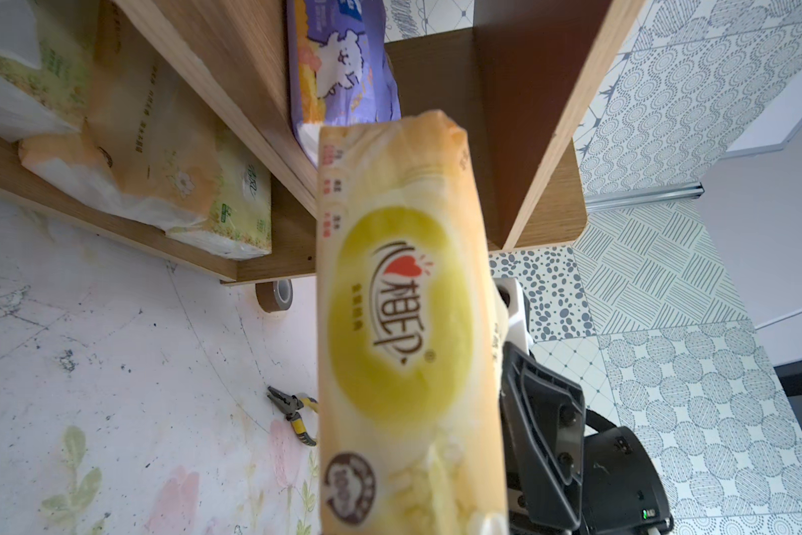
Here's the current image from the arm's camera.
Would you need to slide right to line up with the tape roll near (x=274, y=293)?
nope
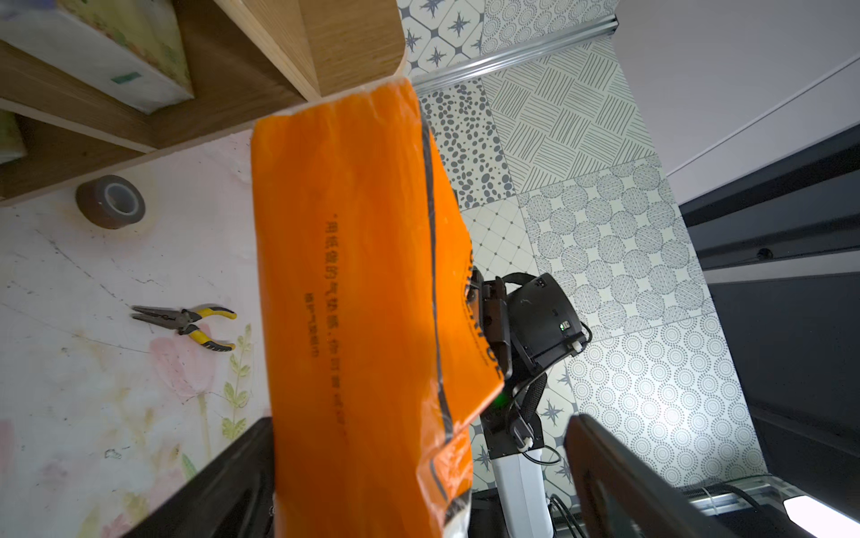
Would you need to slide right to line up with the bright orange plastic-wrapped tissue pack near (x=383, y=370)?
nope
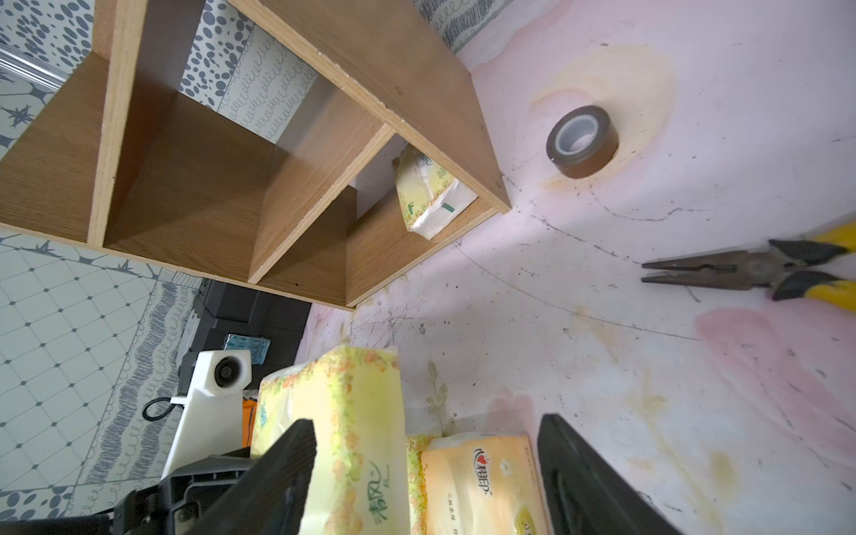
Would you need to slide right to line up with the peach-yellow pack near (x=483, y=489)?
yep
